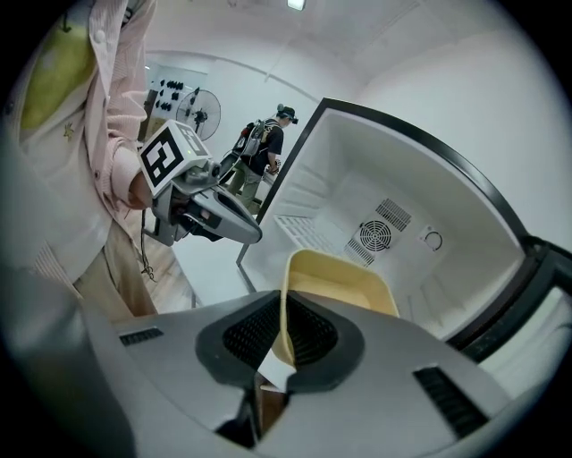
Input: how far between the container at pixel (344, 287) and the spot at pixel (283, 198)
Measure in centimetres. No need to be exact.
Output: Roughly 20 centimetres.
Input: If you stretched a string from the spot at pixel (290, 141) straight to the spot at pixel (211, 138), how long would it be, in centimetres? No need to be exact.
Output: Roughly 137 centimetres.
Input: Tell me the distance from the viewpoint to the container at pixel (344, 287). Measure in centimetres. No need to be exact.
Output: Roughly 17 centimetres.
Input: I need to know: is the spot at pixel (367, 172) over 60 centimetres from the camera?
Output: No.
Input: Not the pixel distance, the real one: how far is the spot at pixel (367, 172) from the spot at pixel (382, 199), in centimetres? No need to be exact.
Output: Roughly 8 centimetres.
